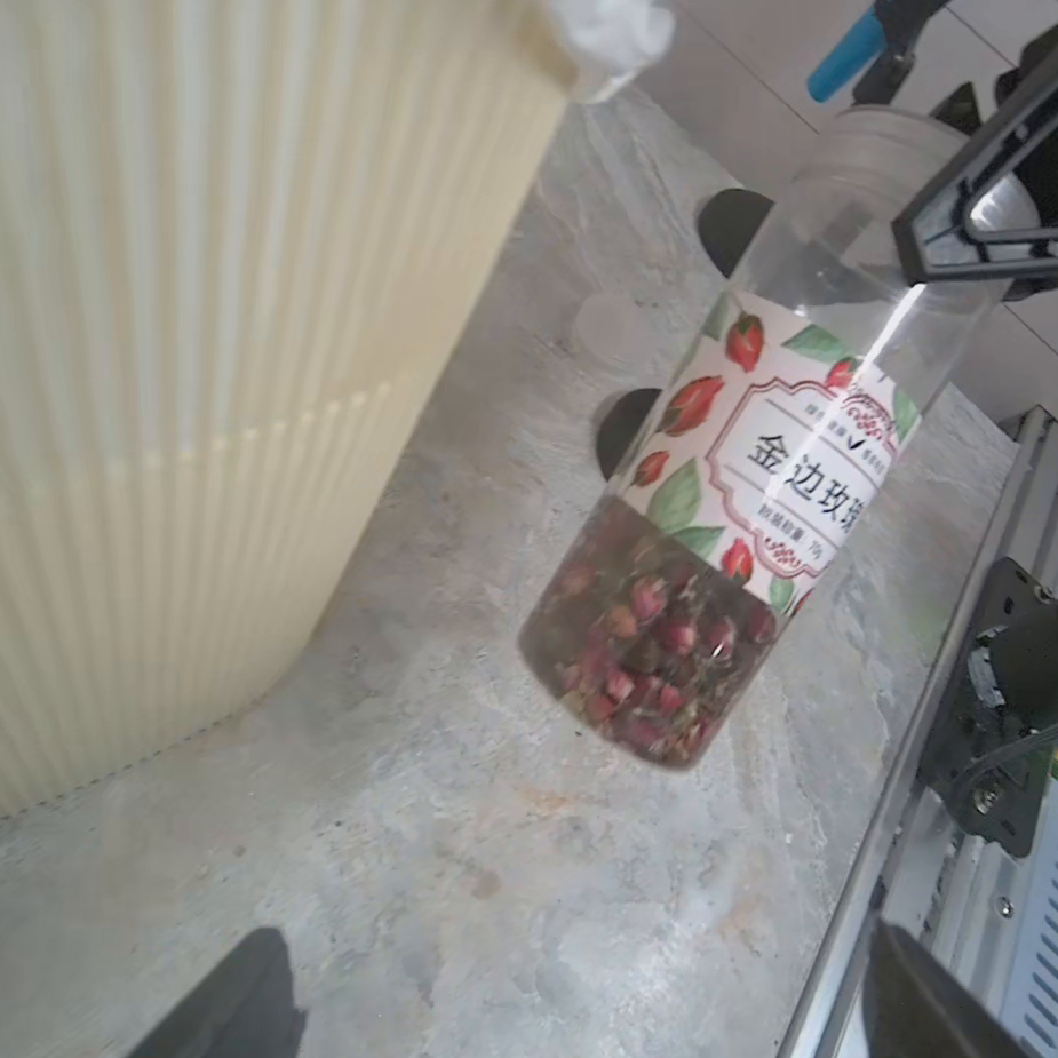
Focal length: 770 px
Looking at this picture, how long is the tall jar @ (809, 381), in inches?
~7.1 inches
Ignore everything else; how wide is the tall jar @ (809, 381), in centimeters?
~6.2 centimeters
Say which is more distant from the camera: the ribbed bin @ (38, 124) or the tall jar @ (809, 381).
the tall jar
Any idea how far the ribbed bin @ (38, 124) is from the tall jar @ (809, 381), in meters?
~0.167 meters
